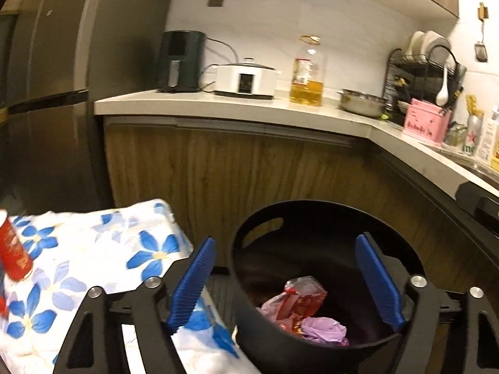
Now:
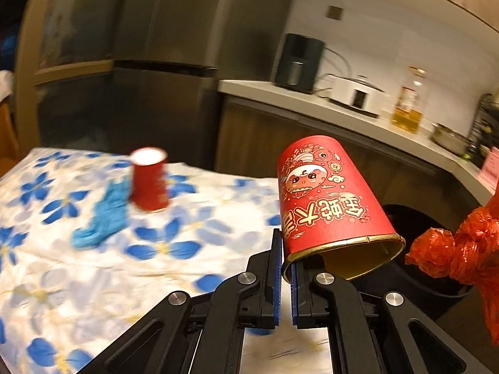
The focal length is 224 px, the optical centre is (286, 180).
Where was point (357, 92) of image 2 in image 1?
[241, 76]
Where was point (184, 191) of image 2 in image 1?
[46, 247]
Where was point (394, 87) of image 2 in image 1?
[287, 62]
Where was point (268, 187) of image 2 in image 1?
[133, 216]
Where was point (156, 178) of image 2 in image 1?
[7, 243]
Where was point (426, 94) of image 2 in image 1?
[324, 62]
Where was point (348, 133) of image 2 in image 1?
[236, 123]
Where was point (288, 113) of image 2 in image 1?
[165, 119]
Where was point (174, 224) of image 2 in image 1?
[36, 291]
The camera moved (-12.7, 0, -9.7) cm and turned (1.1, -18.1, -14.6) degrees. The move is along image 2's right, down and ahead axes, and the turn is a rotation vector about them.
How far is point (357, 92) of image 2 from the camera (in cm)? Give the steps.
Match in image 1: (241, 76)
Lens distortion: too large to triangulate
Depth ≈ 91.2 cm
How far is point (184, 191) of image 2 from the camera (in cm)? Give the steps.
Match in image 1: (46, 247)
Lens distortion: too large to triangulate
Depth ≈ 38.2 cm
